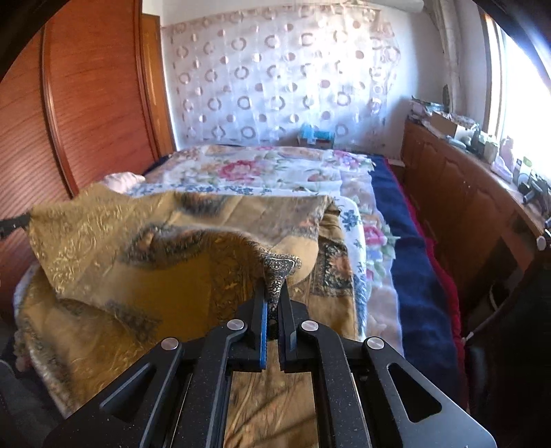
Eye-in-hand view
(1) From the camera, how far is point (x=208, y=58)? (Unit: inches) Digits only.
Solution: 59.5
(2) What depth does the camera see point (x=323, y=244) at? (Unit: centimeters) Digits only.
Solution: 26.6
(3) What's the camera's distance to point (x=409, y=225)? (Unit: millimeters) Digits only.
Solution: 688
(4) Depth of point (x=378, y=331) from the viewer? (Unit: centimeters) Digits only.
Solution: 40.8
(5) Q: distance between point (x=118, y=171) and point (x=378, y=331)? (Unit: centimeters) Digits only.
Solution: 138.9
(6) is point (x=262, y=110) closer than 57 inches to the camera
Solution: no
